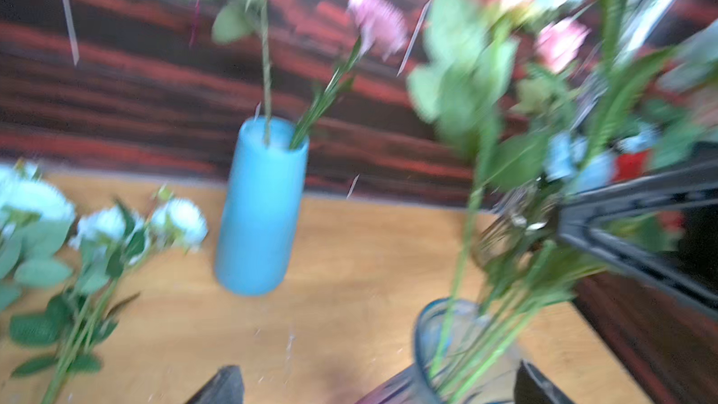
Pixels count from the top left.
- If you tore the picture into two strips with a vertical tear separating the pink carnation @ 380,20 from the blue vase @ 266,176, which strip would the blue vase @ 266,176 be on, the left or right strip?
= left
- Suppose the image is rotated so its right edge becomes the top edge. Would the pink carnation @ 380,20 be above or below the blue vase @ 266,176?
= above
